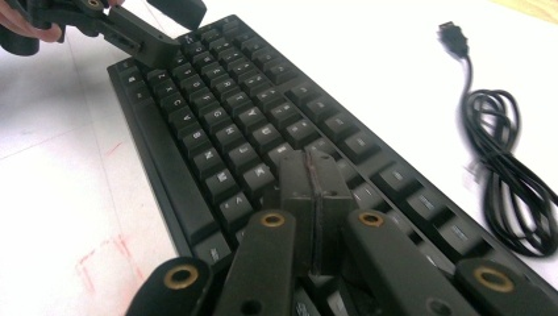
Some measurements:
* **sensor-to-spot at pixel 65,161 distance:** 203 millimeters
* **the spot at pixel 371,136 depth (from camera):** 169 millimeters
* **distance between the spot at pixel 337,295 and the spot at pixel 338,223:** 57 millimeters
